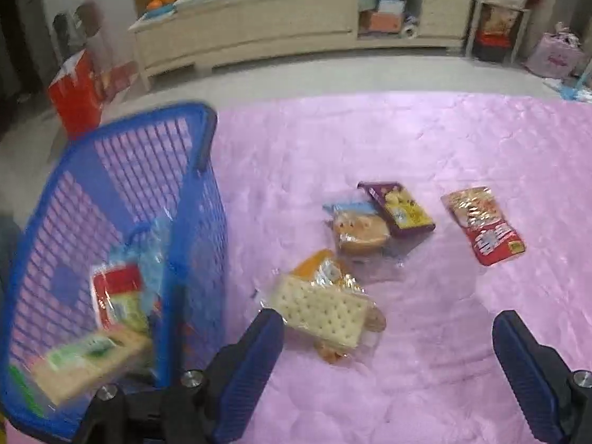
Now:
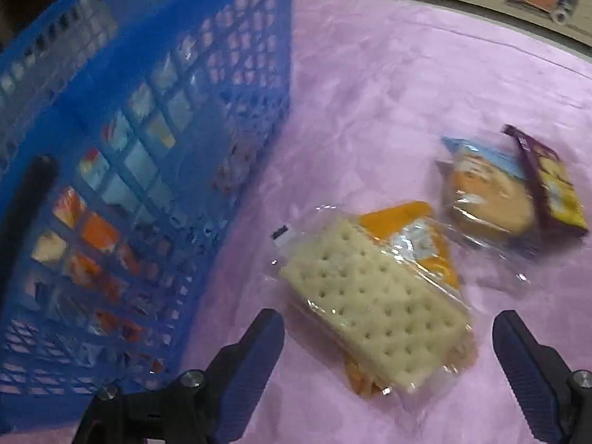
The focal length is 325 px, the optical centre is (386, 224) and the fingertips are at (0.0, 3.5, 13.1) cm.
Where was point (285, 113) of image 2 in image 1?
[225, 225]
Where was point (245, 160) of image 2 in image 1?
[218, 262]
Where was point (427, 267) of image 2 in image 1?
[339, 283]
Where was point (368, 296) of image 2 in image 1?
[312, 308]
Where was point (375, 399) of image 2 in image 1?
[339, 362]
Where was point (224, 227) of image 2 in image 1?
[221, 304]
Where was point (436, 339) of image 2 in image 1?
[356, 316]
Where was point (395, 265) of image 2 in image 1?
[321, 288]
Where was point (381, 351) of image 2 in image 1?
[330, 332]
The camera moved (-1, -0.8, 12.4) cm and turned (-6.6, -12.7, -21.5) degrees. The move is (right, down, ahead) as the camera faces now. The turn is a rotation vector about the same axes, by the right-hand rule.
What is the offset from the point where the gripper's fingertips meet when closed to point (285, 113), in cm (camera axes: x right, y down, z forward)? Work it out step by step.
Same point in image 1: (225, 225)
Lens distortion: too large to triangulate
Depth ≈ 19.7 cm
Right of the camera ≈ -6.6 cm
Down from the camera ≈ -7.3 cm
From the fingertips = (right, down, depth) - fingertips = (-6.6, -7.3, 19.7) - (0.0, 3.5, 13.1) = (-6.6, -10.8, 6.6) cm
Is that point where the fingertips would close? no
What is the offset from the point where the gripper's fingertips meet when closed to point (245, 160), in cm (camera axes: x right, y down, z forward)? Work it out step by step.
Same point in image 1: (218, 262)
Lens distortion: too large to triangulate
Depth ≈ 15.7 cm
Right of the camera ≈ -7.4 cm
Down from the camera ≈ -3.3 cm
From the fingertips = (right, down, depth) - fingertips = (-7.4, -3.3, 15.7) - (0.0, 3.5, 13.1) = (-7.4, -6.8, 2.6) cm
Is that point where the fingertips would close? no
